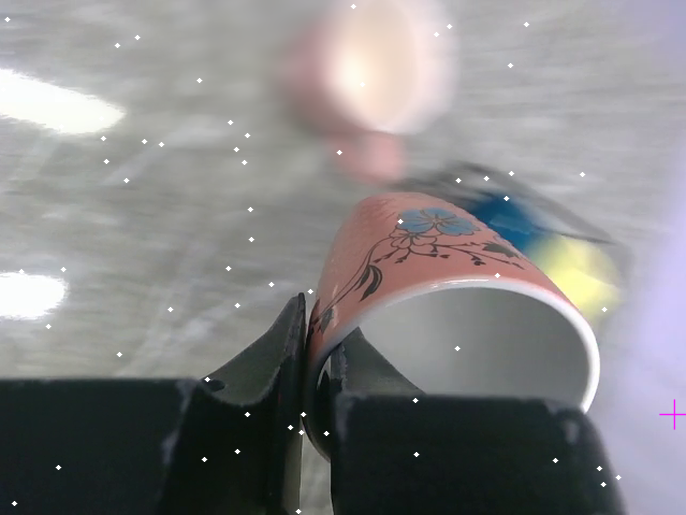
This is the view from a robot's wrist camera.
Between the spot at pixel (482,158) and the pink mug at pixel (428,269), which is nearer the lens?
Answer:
The pink mug at pixel (428,269)
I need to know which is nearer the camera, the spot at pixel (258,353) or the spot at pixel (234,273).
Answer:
The spot at pixel (258,353)
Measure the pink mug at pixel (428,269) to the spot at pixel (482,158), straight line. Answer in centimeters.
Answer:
41.2 centimeters
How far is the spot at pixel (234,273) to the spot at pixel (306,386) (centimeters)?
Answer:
29.2 centimeters
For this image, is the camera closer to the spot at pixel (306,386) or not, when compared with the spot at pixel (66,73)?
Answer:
Yes
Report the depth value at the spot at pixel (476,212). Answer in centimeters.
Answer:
33.0 centimeters
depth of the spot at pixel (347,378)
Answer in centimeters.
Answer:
8.0 centimeters
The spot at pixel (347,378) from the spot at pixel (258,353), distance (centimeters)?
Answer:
2.5 centimeters
